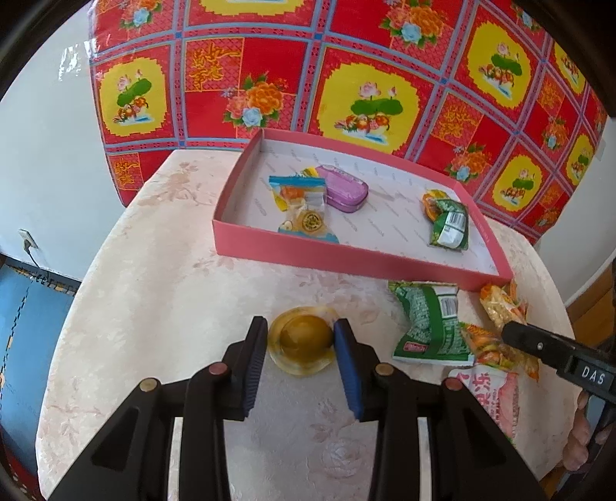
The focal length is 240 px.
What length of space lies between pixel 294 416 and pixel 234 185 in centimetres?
16.9

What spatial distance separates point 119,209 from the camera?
12.91 inches

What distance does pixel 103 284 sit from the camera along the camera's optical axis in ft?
0.399

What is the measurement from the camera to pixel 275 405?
4.22 inches

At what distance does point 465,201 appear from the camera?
0.247 meters

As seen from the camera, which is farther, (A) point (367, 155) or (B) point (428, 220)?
(A) point (367, 155)

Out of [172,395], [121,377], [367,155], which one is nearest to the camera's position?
[172,395]

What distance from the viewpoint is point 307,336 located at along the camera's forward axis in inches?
4.37

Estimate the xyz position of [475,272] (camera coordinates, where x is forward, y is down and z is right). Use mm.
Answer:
(156, 8, 148)

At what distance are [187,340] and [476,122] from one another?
1.226 feet

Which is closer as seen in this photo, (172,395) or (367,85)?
(172,395)

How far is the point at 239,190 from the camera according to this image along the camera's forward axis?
19.3 centimetres

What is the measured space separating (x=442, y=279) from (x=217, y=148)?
282 mm

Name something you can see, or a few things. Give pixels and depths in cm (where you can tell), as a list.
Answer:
- pink box (347, 254): 14.9 cm
- red floral cloth (308, 77): 18.9 cm
- green packet (451, 226): 19.2 cm
- clear jelly cup (304, 341)
- pink-white packet (489, 393)
- purple tin (343, 189): 20.3 cm

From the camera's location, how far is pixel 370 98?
20.3 cm

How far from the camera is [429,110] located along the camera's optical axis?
20.1 cm

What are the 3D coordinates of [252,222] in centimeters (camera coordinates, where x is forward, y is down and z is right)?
(18.3, -3.2, -3.6)

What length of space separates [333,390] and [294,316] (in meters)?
0.048
